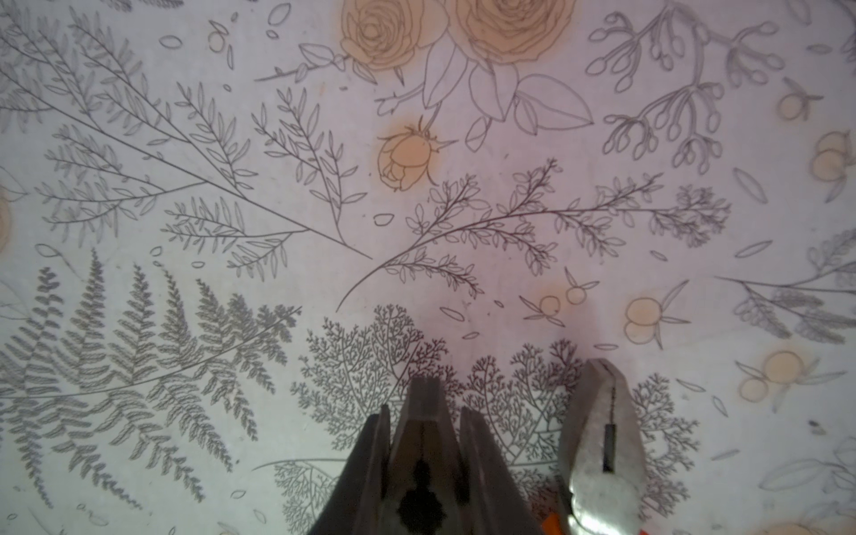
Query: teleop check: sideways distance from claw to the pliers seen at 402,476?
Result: left: 0.005 metres
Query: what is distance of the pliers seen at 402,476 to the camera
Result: 0.077 metres
